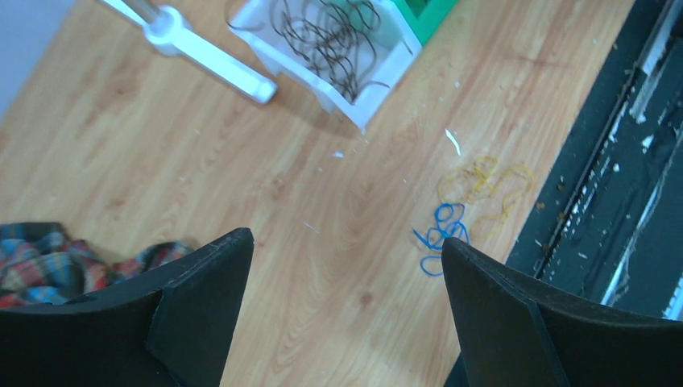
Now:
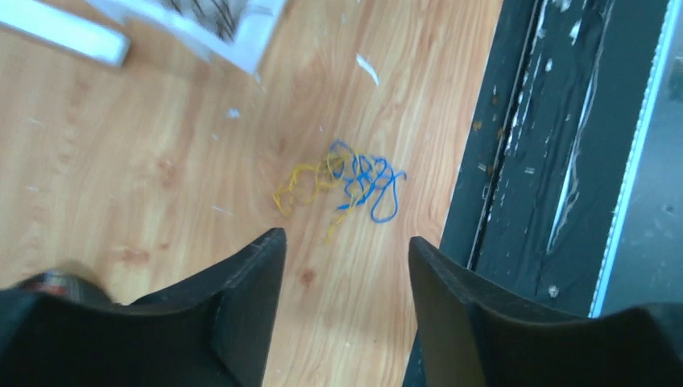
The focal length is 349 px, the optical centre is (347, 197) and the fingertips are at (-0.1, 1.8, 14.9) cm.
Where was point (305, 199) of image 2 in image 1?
[380, 233]
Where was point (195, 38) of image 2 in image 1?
[325, 94]
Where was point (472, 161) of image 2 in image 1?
[530, 235]
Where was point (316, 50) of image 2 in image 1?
[414, 118]
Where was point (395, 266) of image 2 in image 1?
[442, 309]
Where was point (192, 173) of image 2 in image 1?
[296, 193]
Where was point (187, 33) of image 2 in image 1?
[320, 90]
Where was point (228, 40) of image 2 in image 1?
[349, 100]
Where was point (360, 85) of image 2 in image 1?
[444, 153]
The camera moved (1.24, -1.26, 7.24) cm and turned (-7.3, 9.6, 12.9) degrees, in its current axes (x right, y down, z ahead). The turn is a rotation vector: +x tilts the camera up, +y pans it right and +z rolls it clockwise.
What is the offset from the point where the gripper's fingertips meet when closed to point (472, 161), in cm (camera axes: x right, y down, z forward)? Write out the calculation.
Match in image 1: (530, 235)
Lens distortion: small, but the point shifts too little to triangulate reliably
Estimated depth ≈ 34.3 cm
Right of the camera = (x − centre x) × depth / focal length = (472 − 347) × 34.3 / 349 = 12.3 cm
Down from the camera = (y − centre y) × depth / focal length = (161 − 197) × 34.3 / 349 = -3.5 cm
Offset = (right, down, depth) − fingertips = (12.3, -3.5, 34.3) − (-0.1, 1.8, 14.9) = (12.4, -5.3, 19.4) cm
Between the fingers? no
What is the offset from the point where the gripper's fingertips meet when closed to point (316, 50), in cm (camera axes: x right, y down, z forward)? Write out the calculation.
Match in image 1: (414, 118)
Lens distortion: small
Without the rotation = (414, 118) rotated by (7.3, -9.6, -12.9) degrees = (332, 64)
Disparity in x = 332 − 316 = 16 px
Pixels from centre = 332 − 347 = -15 px
Depth = (focal length × move right − pixels from centre × move ahead) / disparity = (349 × 1.24 − (-15) × 7.24) / 16 = (432.76 − (-108.6)) / 16 = 541.36 / 16 = 33.8 cm
Right of the camera = (x − centre x) × depth / focal length = (316 − 347) × 33.8 / 349 = -3.0 cm
Down from the camera = (y − centre y) × depth / focal length = (50 − 197) × 33.8 / 349 = -14.2 cm
Offset = (right, down, depth) − fingertips = (-3.0, -14.2, 33.8) − (-0.1, 1.8, 14.9) = (-2.9, -16.0, 18.9) cm
Between the fingers? no
